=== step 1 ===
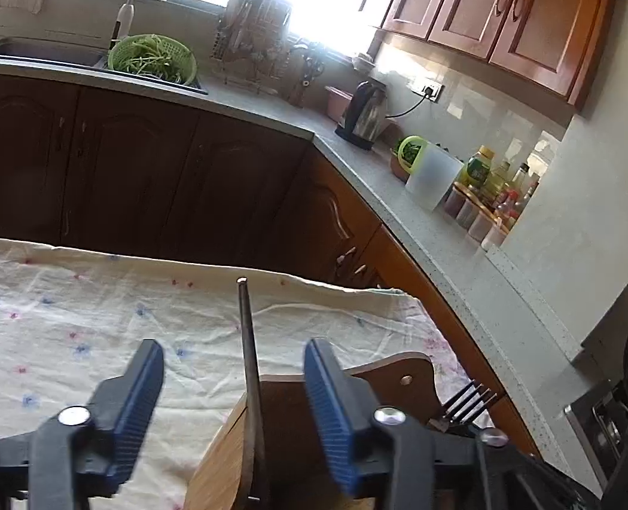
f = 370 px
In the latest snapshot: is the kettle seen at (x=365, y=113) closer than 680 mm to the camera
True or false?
false

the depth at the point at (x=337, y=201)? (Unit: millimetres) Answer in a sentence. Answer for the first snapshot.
It's 997 mm away.

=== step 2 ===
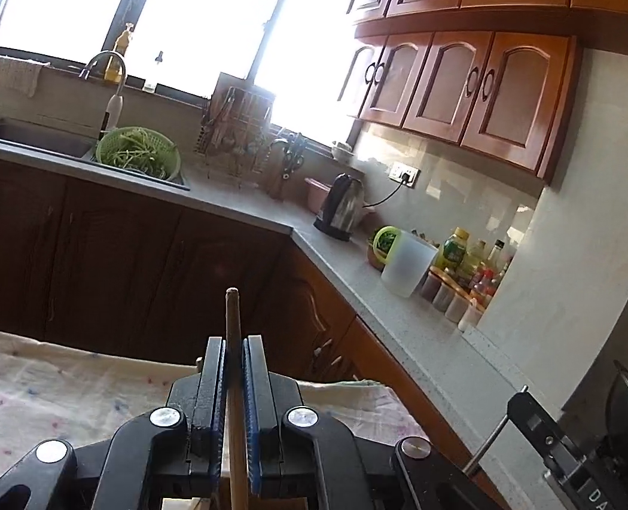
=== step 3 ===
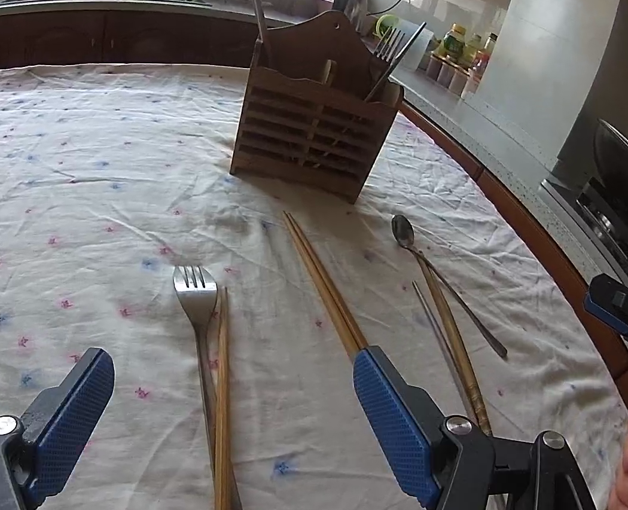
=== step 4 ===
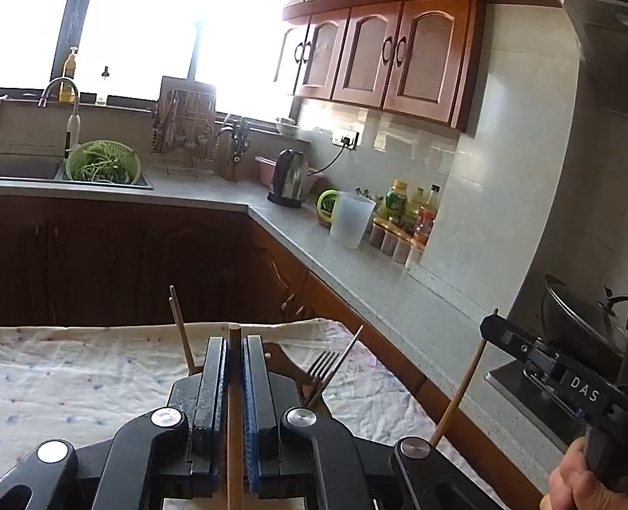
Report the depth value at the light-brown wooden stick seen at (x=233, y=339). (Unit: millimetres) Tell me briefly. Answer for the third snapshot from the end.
Looks like 117 mm.

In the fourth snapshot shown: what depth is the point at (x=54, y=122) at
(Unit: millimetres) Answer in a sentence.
The point at (x=54, y=122) sits about 1258 mm away.

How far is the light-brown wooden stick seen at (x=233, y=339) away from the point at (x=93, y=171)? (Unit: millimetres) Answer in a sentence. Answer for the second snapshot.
That's roughly 997 mm.

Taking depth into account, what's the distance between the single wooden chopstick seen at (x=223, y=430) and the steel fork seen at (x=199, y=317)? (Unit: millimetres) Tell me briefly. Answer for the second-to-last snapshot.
Roughly 76 mm in a straight line.

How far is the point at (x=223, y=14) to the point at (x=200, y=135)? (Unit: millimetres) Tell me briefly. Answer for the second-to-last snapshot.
approx 960 mm

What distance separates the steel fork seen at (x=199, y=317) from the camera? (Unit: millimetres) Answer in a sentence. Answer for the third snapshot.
That's 223 mm.

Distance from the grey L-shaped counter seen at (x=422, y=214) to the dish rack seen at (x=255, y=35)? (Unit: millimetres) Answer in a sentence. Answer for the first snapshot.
My estimate is 907 mm.

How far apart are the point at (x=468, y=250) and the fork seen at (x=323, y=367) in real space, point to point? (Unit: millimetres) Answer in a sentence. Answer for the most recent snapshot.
I get 746 mm.

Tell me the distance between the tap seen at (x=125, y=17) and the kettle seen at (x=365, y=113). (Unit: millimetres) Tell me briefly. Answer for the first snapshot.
Roughly 943 mm in a straight line.

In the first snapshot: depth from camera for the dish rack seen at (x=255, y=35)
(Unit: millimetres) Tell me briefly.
Depth: 1205 mm.

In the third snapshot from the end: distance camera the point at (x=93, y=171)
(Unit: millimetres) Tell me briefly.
882 mm from the camera.

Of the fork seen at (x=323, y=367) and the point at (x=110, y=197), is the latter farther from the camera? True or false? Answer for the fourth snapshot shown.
true

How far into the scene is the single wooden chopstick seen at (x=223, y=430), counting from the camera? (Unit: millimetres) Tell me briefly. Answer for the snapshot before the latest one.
Maybe 178 mm.

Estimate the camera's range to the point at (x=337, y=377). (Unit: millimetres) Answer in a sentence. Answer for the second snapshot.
The depth is 851 mm.

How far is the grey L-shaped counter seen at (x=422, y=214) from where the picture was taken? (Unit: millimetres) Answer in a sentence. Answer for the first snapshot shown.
I'd estimate 923 mm.

